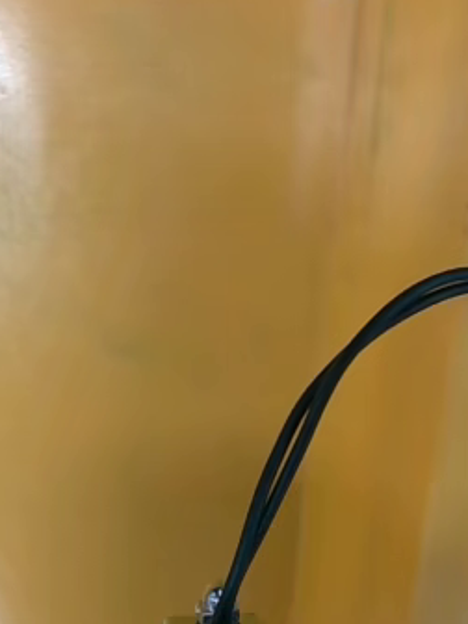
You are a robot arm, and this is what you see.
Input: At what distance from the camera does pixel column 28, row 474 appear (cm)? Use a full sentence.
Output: The distance between the lens and pixel column 28, row 474 is 19 centimetres.
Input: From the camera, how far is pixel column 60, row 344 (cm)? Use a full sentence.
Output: The distance between the lens and pixel column 60, row 344 is 19 centimetres.
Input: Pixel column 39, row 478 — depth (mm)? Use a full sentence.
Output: Pixel column 39, row 478 sits 191 millimetres from the camera.
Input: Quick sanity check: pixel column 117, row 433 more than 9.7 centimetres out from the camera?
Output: yes
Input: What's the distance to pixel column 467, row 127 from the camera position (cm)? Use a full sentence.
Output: Pixel column 467, row 127 has a depth from the camera of 14 centimetres.
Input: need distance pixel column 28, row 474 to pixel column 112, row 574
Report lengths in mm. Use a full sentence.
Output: From pixel column 28, row 474 to pixel column 112, row 574 it is 38 millimetres.
